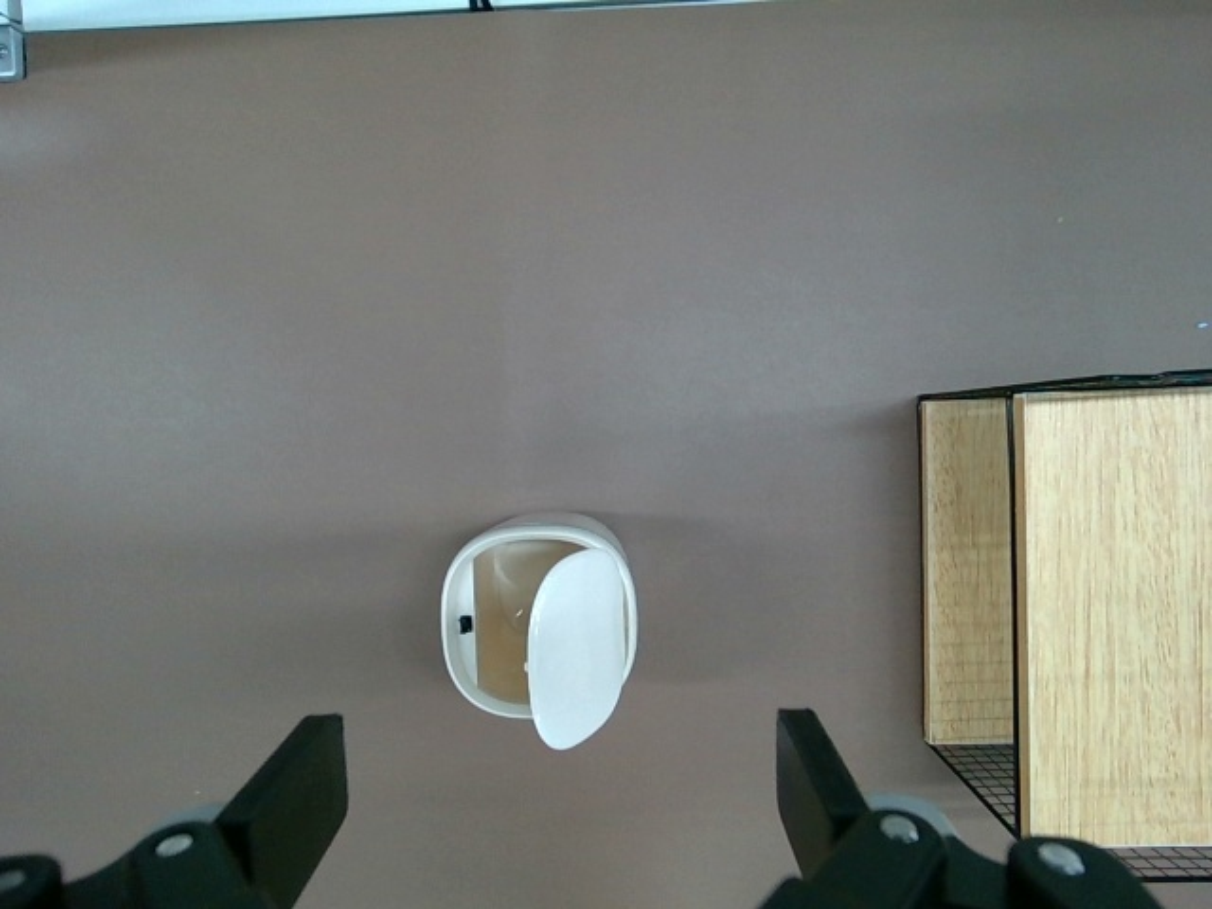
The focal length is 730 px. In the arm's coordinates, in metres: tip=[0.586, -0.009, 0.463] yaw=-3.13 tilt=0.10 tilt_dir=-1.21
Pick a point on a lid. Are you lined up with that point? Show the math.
Lid: at (574, 642)
Where the gripper would land: (626, 499)
Offset right in the picture ≈ -0.033 m
Offset up in the picture ≈ -0.084 m
Picture right, in the arm's axes = (cos(yaw), sin(yaw)) = (cos(-3.13), sin(-3.13)) = (-1.000, -0.012)
Picture up, in the arm's axes = (-sin(yaw), cos(yaw)) = (0.012, -1.000)
Move = offset right × picture right + offset up × picture up = -0.033 × (-1.000, -0.012) + (-0.084) × (0.012, -1.000) = (0.032, 0.084) m
Target = tip + move = (0.586, -0.009) + (0.032, 0.084) = (0.618, 0.075) m
Length of the move = √(0.032² + 0.084²) = 0.090 m
Lined up (within 0.02 m)? 0.090 ≥ 0.02, so no
